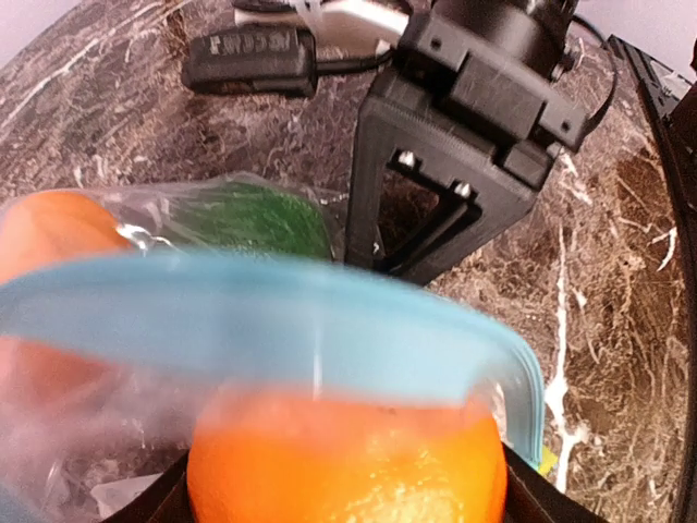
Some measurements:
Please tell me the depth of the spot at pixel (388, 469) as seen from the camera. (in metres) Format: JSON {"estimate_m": 0.064}
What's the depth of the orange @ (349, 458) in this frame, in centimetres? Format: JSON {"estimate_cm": 6.6}
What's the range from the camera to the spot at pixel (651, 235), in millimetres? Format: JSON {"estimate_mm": 202}
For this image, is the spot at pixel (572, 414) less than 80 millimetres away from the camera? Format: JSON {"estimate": false}
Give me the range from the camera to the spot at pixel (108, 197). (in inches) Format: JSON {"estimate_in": 7.7}
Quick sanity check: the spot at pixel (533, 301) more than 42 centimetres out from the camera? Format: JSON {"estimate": false}
